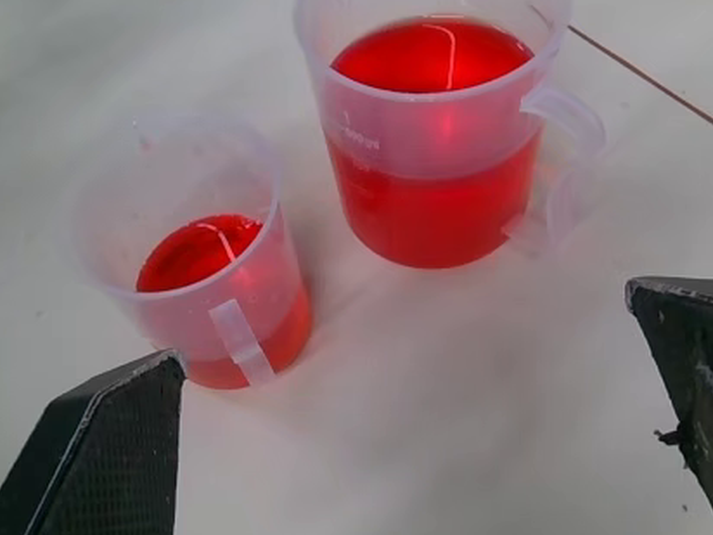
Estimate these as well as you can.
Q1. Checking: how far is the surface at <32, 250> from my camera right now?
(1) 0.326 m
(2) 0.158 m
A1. 1

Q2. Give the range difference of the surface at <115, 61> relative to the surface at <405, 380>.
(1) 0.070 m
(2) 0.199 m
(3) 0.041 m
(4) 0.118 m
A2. 4

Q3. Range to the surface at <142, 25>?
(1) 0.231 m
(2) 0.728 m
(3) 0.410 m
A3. 3

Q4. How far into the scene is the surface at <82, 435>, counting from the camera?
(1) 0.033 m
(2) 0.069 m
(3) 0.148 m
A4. 2

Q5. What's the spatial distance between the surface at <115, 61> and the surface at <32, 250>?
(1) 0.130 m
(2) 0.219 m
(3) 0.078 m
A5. 1

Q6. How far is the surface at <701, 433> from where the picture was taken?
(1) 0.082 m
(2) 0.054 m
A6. 1

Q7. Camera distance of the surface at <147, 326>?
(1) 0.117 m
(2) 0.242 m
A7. 2

